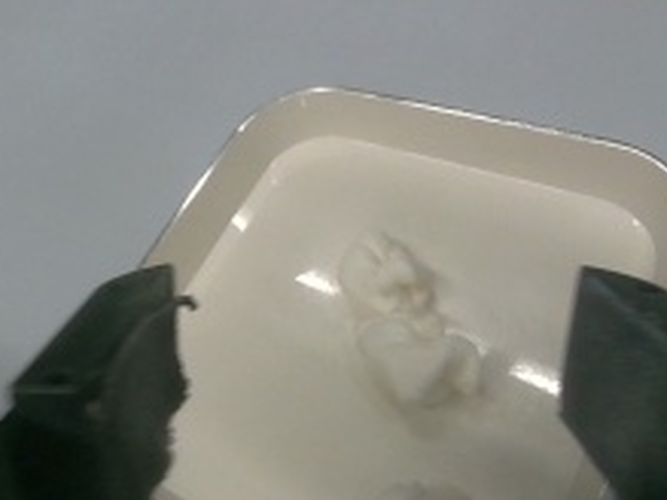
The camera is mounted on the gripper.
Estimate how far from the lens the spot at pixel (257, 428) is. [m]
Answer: 0.191 m
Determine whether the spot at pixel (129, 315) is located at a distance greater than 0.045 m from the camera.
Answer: yes
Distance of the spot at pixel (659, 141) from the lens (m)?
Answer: 0.209 m
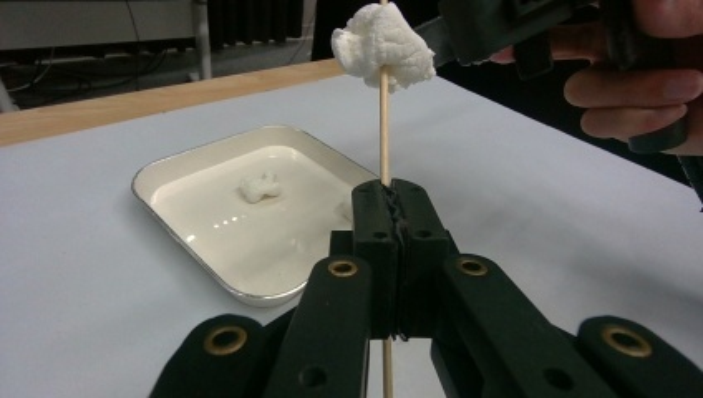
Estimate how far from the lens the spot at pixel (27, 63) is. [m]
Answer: 1.536 m
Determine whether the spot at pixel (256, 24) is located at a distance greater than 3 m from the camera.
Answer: no
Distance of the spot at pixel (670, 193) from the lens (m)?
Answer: 0.397 m
